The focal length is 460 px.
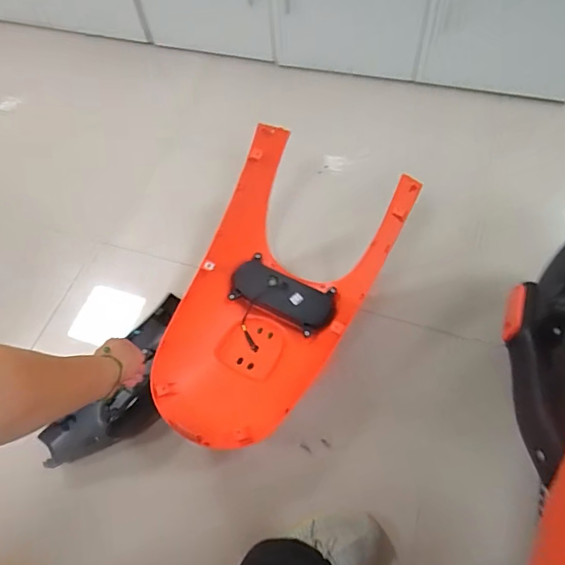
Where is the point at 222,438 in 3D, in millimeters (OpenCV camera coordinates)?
(-92, 242, 717)

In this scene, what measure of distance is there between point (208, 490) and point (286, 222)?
60.0 centimetres

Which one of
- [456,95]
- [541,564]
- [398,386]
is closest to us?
[541,564]

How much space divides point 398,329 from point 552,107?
0.806 m

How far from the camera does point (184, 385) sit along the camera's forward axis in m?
0.770

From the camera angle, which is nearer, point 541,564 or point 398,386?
point 541,564

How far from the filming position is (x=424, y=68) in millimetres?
1270

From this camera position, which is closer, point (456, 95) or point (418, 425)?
point (418, 425)

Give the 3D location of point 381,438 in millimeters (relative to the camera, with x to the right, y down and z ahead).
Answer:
(170, 269, 797)

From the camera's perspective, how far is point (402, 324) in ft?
3.036

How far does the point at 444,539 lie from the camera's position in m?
0.724

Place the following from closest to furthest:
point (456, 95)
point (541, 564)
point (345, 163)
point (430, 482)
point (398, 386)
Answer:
point (541, 564) → point (430, 482) → point (398, 386) → point (345, 163) → point (456, 95)

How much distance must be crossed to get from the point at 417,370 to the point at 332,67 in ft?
3.187

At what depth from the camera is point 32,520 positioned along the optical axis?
2.675 feet

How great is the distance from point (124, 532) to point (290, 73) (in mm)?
1271

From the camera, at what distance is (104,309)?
3.650 ft

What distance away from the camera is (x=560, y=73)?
1.204 metres

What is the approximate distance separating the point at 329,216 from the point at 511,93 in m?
0.670

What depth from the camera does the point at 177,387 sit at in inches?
30.27

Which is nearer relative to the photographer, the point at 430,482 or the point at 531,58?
the point at 430,482

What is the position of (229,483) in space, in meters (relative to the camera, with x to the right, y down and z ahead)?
(-0.091, 0.347, 0.797)

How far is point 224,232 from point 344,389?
37.3 cm

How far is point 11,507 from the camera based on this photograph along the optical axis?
0.826m
